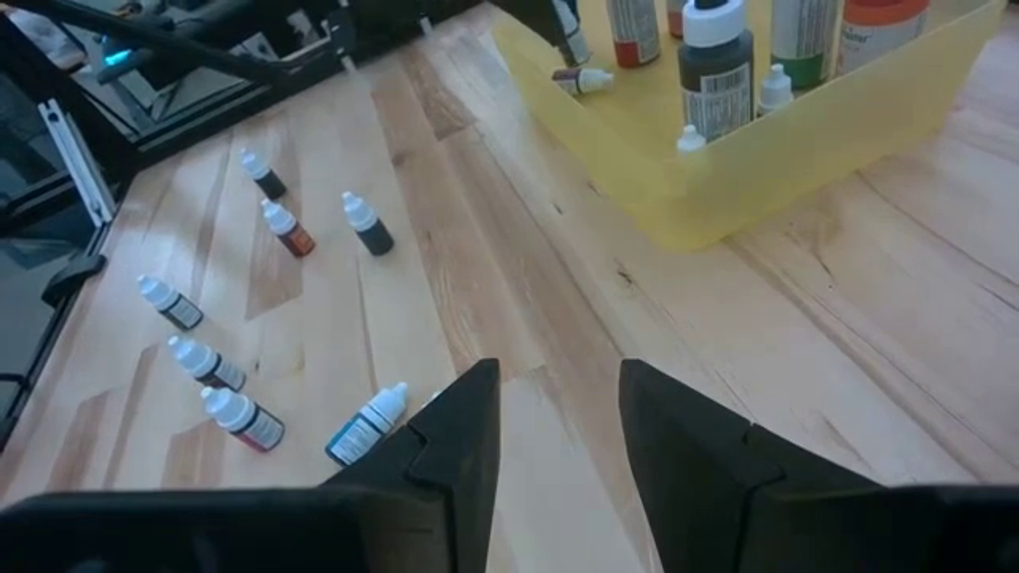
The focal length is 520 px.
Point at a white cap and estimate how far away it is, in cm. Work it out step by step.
Location: (717, 24)
Endpoints: (683, 23), (745, 23)
Apparent size = 745 - 683 = 62 px
Actual size: about 3.0 cm
Distance = focal length * actual size / apparent size = 520 * 3.0 / 62 = 25.2 cm
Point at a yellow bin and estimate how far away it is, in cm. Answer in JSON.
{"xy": [694, 196], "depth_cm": 22.8}
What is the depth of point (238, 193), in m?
0.511
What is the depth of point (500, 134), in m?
0.417
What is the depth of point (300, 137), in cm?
55.3
